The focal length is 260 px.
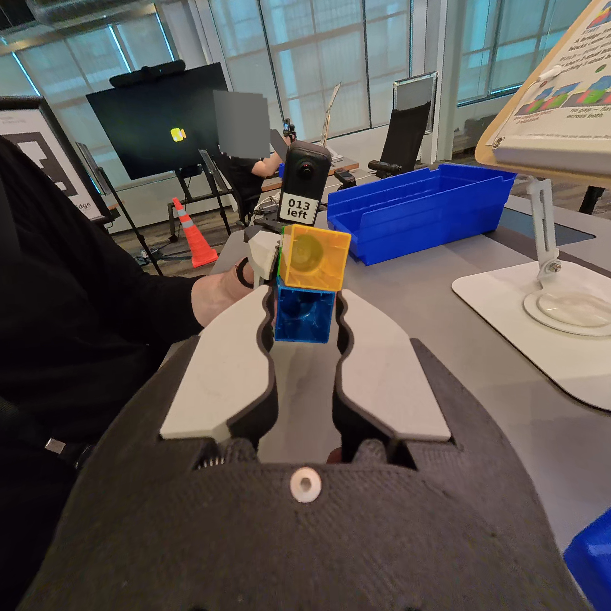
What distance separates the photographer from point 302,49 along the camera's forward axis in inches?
159.75

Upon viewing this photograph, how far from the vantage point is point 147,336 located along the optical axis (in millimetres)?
385

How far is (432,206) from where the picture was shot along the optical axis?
0.432 m

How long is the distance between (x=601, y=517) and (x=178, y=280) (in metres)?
0.446

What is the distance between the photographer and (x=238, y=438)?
6.1 cm

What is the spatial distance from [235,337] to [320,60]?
5.682m

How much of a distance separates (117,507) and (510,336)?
346mm

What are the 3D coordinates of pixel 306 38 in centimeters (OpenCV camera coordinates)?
(2.2, -415.3, 399.5)

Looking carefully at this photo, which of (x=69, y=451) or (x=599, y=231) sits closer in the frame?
(x=69, y=451)

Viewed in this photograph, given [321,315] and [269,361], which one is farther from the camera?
[321,315]

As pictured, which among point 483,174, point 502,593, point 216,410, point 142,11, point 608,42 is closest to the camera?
point 502,593

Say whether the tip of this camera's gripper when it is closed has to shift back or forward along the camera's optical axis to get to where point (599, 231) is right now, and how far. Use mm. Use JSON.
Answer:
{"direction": "forward", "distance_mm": 272}

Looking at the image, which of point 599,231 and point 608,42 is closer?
point 608,42

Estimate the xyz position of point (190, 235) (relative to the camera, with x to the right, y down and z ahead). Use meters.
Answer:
(-1.239, -0.759, 2.761)

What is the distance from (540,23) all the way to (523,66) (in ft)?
1.580

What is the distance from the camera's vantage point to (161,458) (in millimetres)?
58

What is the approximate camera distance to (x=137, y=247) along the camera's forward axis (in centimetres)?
408.1

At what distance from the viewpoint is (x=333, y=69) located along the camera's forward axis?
4.218m

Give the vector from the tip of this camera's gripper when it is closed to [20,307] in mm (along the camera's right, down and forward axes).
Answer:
(-266, 10, 93)

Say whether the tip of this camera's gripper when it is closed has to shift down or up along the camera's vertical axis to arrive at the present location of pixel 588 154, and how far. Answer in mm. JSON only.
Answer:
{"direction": "up", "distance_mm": 105}

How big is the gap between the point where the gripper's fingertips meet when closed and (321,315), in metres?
0.018

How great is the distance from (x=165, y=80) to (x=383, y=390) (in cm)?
444.3

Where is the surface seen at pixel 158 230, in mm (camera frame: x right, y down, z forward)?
(-2704, -1389, 4729)

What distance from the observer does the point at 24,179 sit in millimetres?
279

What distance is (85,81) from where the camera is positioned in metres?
3.994

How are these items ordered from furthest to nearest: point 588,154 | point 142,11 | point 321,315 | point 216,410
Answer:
1. point 142,11
2. point 588,154
3. point 321,315
4. point 216,410

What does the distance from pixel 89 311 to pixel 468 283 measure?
1.641ft
